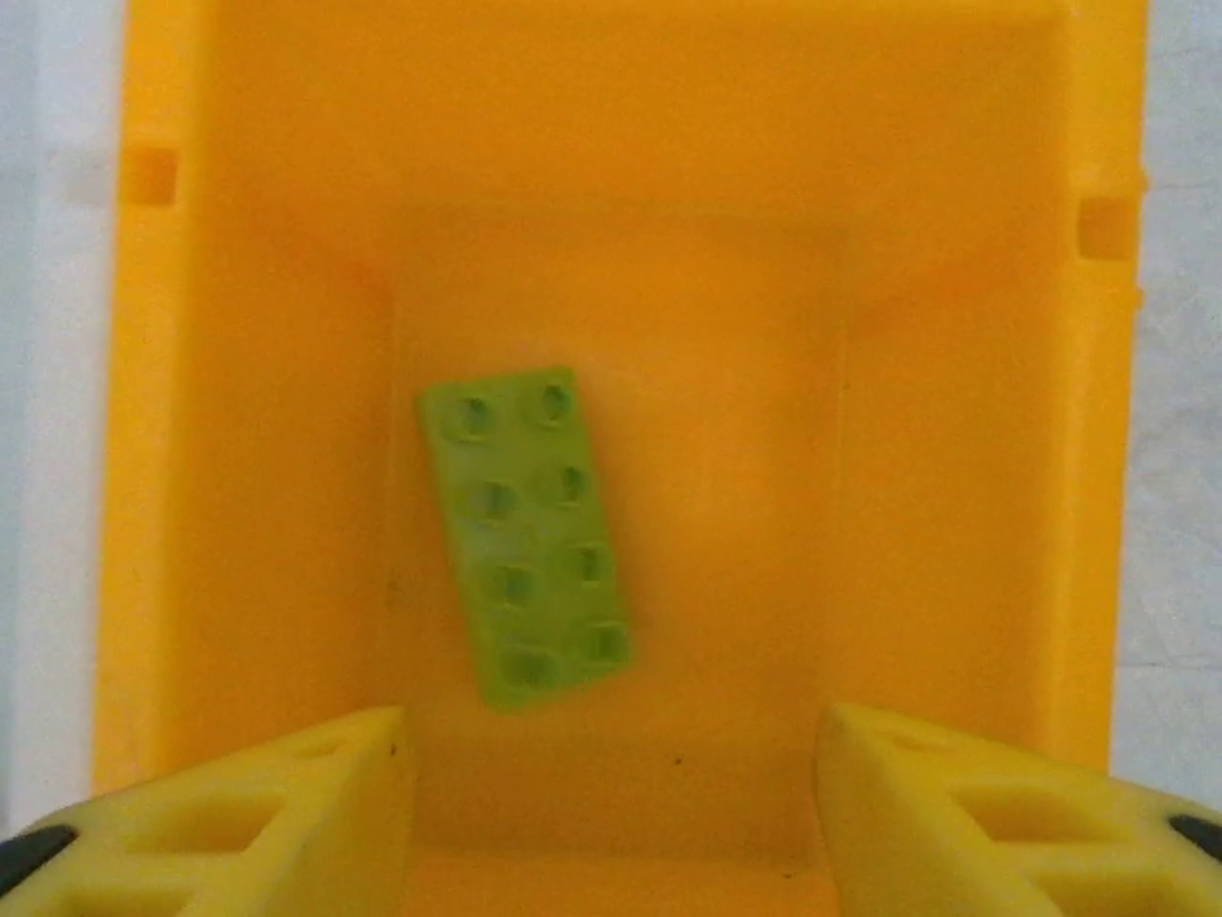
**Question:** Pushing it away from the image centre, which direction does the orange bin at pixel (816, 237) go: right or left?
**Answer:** right

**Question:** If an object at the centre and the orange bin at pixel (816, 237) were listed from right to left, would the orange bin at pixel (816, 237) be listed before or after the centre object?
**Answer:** before

